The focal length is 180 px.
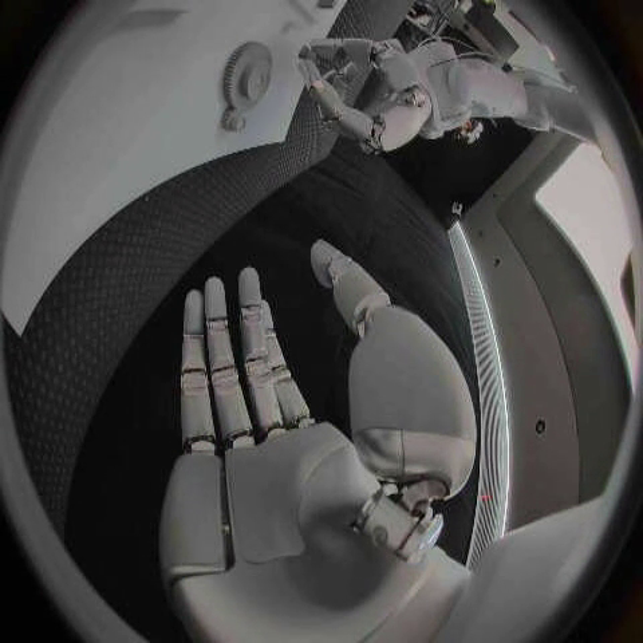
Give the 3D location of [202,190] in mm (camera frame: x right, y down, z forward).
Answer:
(-136, -126, 171)

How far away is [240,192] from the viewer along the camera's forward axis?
25.4 centimetres

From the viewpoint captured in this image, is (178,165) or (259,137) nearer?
(178,165)

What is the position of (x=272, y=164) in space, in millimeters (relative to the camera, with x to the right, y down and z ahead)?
(-84, -241, 290)

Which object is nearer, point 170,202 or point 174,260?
point 170,202

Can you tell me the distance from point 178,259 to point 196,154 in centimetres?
11.5

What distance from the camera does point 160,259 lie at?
6.22 inches

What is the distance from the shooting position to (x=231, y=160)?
18.3 cm

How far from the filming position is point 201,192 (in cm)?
17.0

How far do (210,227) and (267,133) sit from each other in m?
0.14

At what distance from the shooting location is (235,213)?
0.914 feet

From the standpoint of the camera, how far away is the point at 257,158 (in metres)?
0.24

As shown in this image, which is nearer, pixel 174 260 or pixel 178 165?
pixel 178 165

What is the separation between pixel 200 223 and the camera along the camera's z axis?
0.20 meters

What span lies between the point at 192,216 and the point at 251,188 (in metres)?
0.14

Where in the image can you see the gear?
(247,70)

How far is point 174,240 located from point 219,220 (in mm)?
90

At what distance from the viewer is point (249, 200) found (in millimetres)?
299
